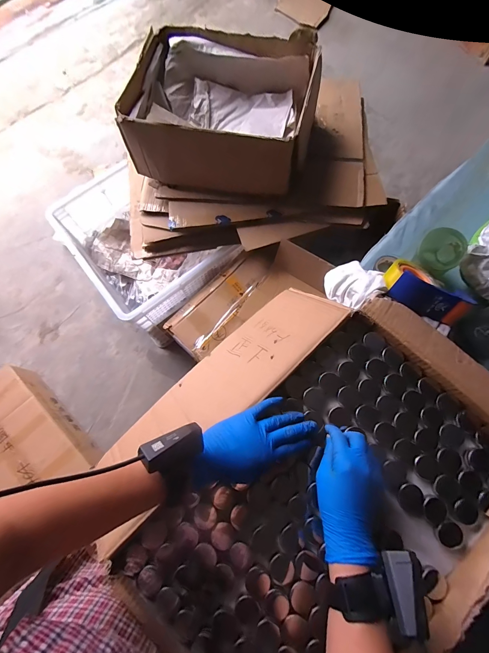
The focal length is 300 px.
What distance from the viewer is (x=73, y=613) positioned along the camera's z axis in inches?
13.83

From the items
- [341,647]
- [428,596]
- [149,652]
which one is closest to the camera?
[341,647]

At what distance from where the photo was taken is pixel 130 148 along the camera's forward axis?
0.887 metres

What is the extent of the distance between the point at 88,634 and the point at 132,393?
1.124 m

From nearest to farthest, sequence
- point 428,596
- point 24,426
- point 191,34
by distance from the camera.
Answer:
1. point 428,596
2. point 191,34
3. point 24,426

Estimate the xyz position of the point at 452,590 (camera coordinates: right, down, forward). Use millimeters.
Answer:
(273, 345, 392)

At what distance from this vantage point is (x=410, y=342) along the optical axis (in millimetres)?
467

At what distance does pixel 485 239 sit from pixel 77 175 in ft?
5.923

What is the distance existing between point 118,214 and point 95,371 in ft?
2.294

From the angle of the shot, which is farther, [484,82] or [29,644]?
[484,82]

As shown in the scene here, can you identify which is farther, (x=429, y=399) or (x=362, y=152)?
(x=362, y=152)

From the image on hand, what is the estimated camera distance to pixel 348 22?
6.549 ft

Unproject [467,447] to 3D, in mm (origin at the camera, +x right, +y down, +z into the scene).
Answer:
(330, 180, 443)

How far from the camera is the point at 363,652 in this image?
0.287 meters

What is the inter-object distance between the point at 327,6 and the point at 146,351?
2.497 meters

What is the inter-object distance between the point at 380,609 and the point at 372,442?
18.7 centimetres

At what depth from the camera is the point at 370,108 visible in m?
1.774

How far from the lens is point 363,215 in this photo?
0.965m

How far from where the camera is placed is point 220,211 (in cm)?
96.9

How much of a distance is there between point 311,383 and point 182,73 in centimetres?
107.6

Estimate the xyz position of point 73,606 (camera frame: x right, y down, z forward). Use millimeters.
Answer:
(-207, 339, 363)

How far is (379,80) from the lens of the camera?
1.749m

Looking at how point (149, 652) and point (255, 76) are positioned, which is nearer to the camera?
point (149, 652)
